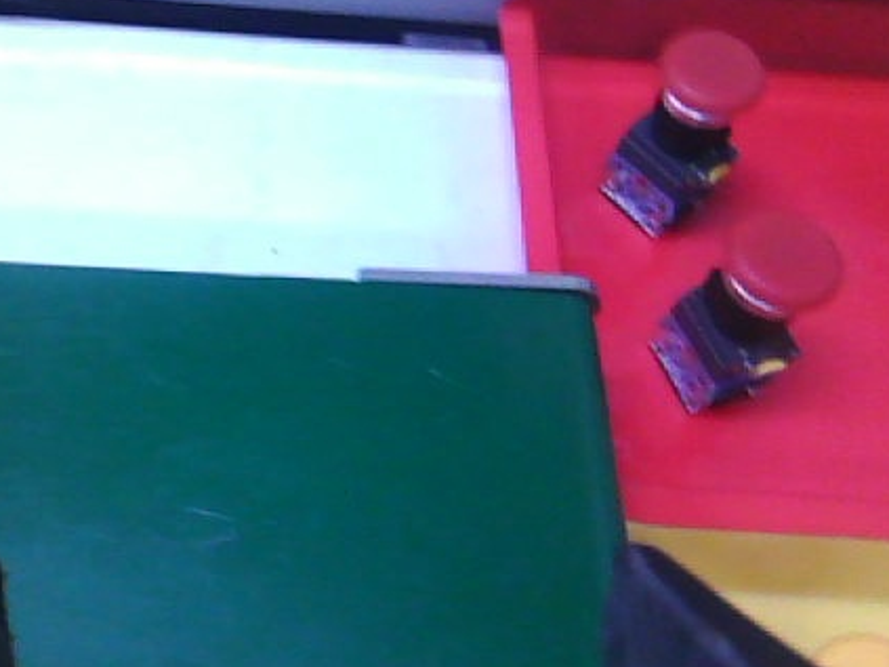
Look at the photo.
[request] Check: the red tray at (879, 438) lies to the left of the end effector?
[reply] No.
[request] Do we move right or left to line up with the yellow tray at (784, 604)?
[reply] Hmm, right.
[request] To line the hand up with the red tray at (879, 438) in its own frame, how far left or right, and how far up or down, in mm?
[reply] Move the gripper 212mm to the right and 100mm down.
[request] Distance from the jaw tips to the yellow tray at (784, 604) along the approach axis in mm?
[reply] 208mm from the fingertips.
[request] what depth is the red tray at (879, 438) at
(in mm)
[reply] It's 394mm away.
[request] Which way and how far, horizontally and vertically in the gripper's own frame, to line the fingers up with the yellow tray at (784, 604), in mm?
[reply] Shift 160mm to the right and 137mm down.
